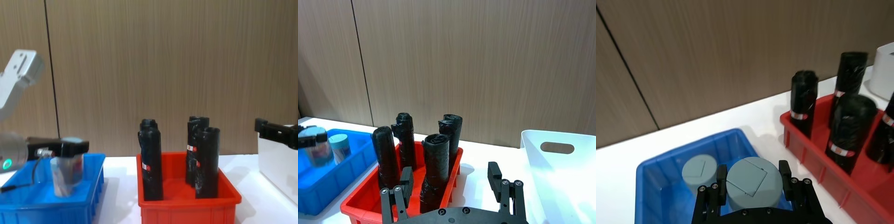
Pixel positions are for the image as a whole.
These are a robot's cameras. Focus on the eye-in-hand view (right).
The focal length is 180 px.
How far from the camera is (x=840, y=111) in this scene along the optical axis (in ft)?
0.716

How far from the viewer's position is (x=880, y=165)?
0.325 metres

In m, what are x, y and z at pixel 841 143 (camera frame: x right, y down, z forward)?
(0.125, 0.045, 0.238)

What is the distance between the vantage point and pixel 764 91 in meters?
0.524

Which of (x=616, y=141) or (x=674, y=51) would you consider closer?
(x=674, y=51)

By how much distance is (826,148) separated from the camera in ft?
0.892

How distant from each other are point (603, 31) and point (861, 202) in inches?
18.65

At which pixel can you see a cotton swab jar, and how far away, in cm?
(752, 182), 16.0 cm

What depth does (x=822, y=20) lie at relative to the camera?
0.475m

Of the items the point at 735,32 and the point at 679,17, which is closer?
the point at 679,17

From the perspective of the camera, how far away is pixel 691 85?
16.91 inches

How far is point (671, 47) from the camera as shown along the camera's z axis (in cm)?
37.1

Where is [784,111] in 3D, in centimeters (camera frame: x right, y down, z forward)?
(10.1, 0.5, 47.9)

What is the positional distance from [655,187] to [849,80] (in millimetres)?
382

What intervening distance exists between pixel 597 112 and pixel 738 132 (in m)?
0.303

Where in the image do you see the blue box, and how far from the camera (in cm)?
(652, 172), 29.0 cm

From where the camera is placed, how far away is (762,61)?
0.471 metres

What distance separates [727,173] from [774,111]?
0.331 m

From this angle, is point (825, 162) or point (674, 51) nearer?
point (825, 162)
